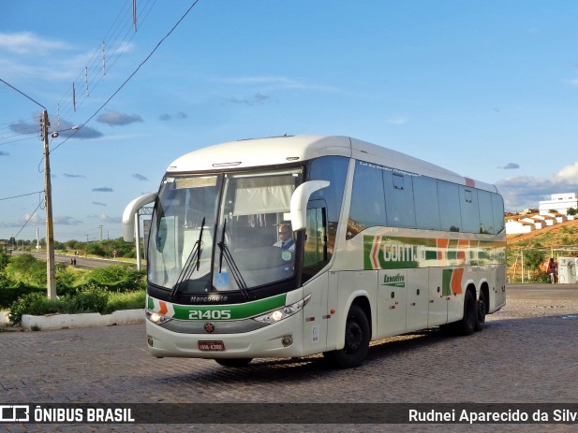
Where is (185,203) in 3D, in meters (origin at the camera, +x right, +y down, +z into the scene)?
(-1.55, -0.20, 12.98)

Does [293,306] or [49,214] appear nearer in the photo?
[293,306]

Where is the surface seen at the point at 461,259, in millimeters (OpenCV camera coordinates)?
(4052, 1013, 20313)

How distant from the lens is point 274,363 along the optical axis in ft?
50.3

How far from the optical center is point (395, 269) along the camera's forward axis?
1615 cm

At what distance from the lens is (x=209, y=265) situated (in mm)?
12395

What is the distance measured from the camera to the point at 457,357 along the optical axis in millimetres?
15575

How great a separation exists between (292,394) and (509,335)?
1002 centimetres

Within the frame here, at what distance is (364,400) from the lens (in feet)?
34.6

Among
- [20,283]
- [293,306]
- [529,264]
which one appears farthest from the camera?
[529,264]

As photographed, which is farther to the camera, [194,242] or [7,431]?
[194,242]

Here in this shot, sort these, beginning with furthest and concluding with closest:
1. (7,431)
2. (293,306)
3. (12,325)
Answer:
(12,325)
(293,306)
(7,431)

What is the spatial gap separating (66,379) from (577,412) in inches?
306

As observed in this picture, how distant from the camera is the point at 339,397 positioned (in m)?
10.9

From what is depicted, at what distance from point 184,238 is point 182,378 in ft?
7.39

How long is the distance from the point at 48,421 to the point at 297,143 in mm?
5732

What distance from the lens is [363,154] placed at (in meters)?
15.0

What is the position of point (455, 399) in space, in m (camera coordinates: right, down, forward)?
(2.01, 2.22, 10.43)

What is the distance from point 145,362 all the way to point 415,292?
17.8 ft

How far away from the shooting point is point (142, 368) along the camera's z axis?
14.9m

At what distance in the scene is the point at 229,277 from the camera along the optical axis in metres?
12.3

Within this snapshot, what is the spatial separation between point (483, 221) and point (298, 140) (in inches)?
410

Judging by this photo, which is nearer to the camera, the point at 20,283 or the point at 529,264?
the point at 20,283
